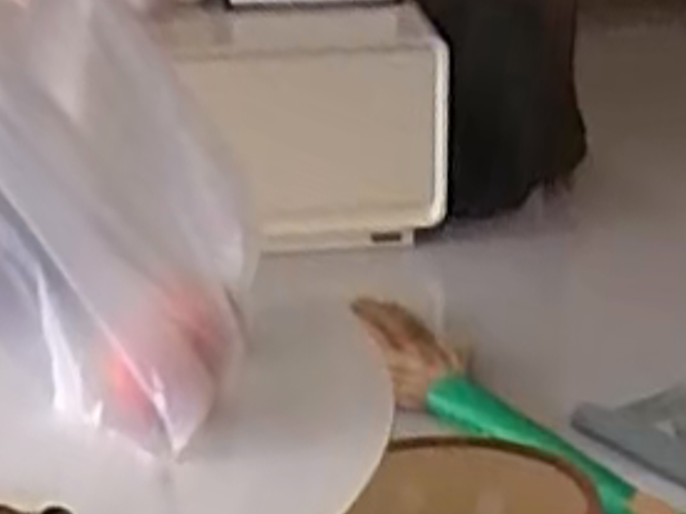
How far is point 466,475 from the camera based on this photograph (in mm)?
1356

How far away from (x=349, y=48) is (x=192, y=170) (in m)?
1.35

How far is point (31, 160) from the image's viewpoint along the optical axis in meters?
1.03

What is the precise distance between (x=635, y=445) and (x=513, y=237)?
1.715ft

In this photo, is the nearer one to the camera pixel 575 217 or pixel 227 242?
pixel 227 242

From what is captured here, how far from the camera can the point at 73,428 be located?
1051mm

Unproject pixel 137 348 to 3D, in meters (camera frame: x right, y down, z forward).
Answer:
(-0.140, 0.063, 1.031)

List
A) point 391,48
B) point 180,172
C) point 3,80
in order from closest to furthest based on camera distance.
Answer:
point 3,80, point 180,172, point 391,48

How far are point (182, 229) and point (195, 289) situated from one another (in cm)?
6.0

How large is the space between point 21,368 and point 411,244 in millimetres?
1404

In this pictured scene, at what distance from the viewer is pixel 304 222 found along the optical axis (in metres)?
2.53

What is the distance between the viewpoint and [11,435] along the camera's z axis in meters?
1.09

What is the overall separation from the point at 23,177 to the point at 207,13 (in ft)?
4.32

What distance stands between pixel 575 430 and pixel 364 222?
607 mm

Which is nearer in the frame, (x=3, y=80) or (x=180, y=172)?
(x=3, y=80)

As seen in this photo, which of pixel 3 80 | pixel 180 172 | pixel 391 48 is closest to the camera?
pixel 3 80

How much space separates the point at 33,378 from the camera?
105.7 centimetres

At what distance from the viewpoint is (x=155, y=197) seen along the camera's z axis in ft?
3.78

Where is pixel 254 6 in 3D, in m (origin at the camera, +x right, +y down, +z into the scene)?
(-0.152, -0.433, 2.625)

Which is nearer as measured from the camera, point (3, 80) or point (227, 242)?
point (3, 80)

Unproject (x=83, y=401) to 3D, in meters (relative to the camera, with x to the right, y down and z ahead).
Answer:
(-0.180, 0.100, 1.042)

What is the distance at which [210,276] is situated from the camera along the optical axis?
1.15 meters

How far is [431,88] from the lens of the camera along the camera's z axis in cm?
233.7
